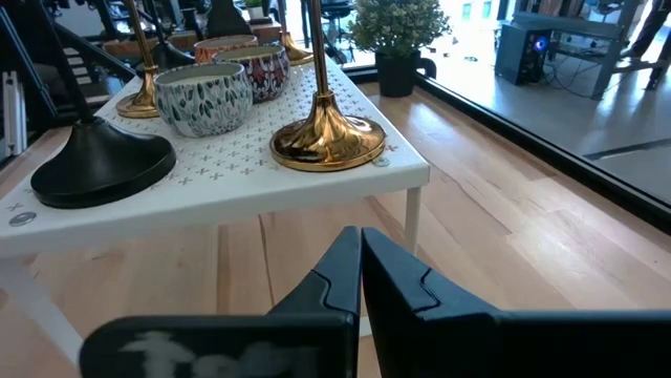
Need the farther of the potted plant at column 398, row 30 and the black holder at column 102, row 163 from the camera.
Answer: the potted plant
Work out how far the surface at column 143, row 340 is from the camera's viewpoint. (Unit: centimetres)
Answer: roughly 3.4cm
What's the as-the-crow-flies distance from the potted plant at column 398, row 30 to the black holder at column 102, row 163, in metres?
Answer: roughly 0.519m
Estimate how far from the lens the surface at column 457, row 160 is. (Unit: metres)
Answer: roughly 0.453m
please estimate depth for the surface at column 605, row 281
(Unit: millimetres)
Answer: roughly 278mm
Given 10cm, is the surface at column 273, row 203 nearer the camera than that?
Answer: no
